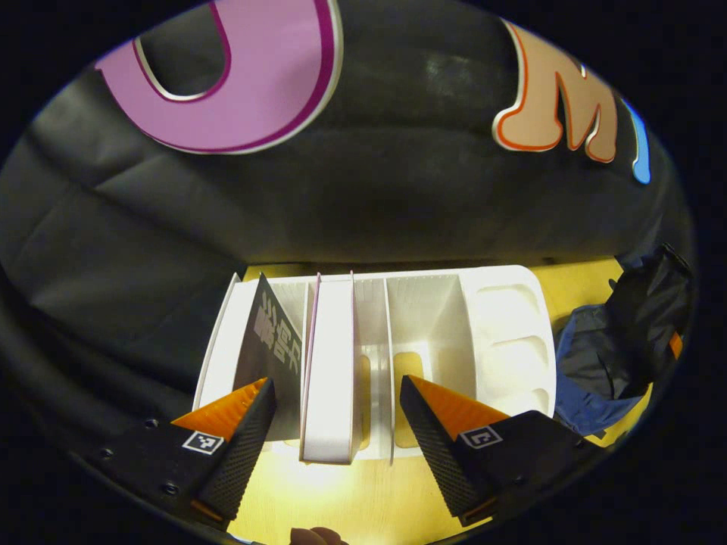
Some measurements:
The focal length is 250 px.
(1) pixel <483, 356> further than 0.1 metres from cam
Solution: yes
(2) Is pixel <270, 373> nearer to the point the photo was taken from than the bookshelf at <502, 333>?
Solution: yes
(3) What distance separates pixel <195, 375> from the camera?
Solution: About 46.6 centimetres.
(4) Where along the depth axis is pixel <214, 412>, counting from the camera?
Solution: Roughly 8.2 centimetres.
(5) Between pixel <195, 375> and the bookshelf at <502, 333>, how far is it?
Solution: They're about 67.8 centimetres apart.
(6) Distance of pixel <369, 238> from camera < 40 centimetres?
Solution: yes
